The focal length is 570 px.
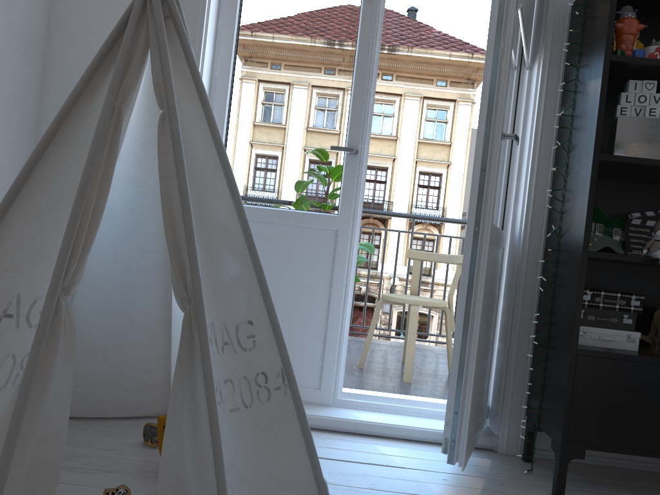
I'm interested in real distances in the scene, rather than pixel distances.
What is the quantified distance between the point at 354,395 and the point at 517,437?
647mm

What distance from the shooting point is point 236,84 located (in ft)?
7.63

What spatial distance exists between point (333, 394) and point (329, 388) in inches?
1.2

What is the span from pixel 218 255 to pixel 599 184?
1434 millimetres

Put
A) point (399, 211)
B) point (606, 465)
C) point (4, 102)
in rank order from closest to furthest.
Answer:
point (4, 102), point (606, 465), point (399, 211)

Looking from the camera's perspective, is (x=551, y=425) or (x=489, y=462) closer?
(x=551, y=425)

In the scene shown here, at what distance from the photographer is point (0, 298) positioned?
4.25 ft

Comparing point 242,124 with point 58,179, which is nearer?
point 58,179

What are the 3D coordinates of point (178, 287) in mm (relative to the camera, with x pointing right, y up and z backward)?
(-350, -82, -1317)

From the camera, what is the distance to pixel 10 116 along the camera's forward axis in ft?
6.69

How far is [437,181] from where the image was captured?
24619 millimetres

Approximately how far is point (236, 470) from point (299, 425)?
279 mm

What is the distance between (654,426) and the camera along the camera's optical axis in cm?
175

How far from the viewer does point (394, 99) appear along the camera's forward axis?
80.4 feet

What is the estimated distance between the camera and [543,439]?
2140 millimetres

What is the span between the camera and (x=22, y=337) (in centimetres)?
125

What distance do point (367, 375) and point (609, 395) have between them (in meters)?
1.51

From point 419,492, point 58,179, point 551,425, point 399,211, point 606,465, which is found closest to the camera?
point 58,179

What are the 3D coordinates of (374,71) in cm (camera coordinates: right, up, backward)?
(18, 74, -234)

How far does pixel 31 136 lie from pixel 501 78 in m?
1.72

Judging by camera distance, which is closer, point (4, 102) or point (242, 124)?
point (4, 102)

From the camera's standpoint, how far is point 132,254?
1797 mm

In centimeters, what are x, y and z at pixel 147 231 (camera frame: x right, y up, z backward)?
(-57, 6, -179)
